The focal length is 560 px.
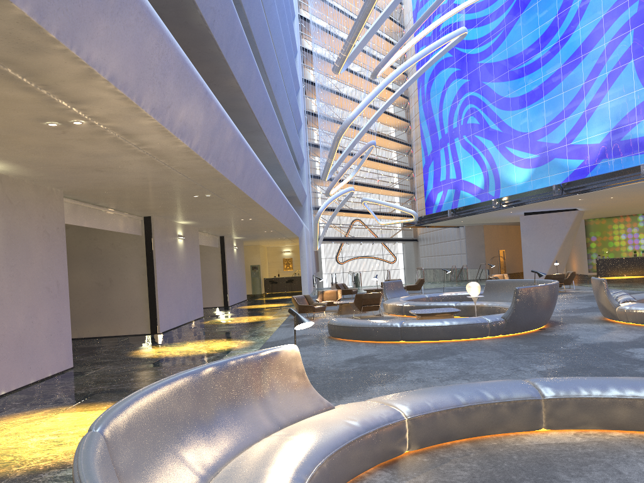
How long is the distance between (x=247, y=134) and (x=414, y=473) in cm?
1789

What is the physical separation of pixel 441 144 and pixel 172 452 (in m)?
38.0

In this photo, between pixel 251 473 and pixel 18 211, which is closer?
pixel 251 473

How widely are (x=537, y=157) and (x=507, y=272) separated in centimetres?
2119

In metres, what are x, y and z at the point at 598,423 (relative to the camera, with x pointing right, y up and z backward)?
(2.46, -1.45, -4.96)

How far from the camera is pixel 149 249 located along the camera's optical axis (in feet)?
53.1

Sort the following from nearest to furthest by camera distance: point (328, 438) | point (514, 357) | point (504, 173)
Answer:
point (328, 438)
point (514, 357)
point (504, 173)

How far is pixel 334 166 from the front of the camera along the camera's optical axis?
2927 cm

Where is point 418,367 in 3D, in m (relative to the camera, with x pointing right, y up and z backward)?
(1.49, -1.65, -8.60)

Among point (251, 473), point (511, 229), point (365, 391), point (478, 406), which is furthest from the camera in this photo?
point (511, 229)

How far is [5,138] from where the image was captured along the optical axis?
6755 mm

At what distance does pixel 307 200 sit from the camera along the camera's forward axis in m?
39.5

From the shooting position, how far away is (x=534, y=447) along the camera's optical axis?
474cm

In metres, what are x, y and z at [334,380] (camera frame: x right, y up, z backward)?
(0.19, -1.73, -8.06)

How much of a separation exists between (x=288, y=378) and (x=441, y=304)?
37.6 feet

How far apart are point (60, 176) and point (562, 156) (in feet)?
80.5

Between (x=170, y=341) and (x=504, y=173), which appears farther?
(x=504, y=173)

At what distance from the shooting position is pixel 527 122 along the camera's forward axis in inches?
1173

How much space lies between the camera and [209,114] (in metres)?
8.20

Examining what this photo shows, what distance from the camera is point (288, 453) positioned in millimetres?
3722

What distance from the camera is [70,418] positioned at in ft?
22.4

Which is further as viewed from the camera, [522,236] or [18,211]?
[522,236]

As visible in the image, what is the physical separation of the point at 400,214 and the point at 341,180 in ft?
36.5
